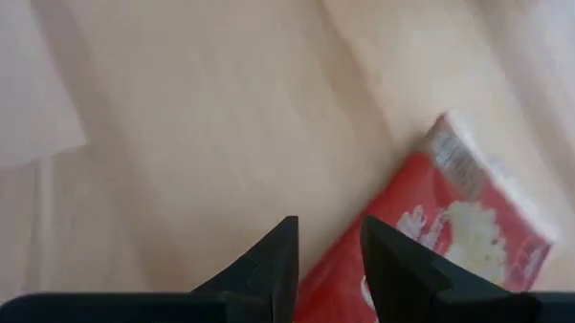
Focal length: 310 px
Along the camera's viewing axis, the red popcorn bag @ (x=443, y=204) is 15.5 centimetres out.
The lateral move that lines the hand up with the red popcorn bag is 5.9 centimetres right.
